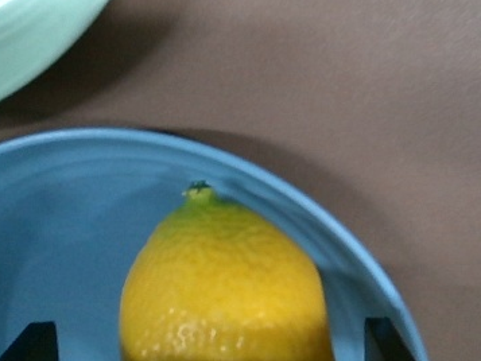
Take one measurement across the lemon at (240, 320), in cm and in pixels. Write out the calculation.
Physical size ≈ 5.6 cm
Edge pixels: (119, 320), (328, 320)
Size in the image = 328 − 119 = 209 px
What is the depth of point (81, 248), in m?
0.184
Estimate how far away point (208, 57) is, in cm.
16.7
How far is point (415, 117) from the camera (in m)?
0.165
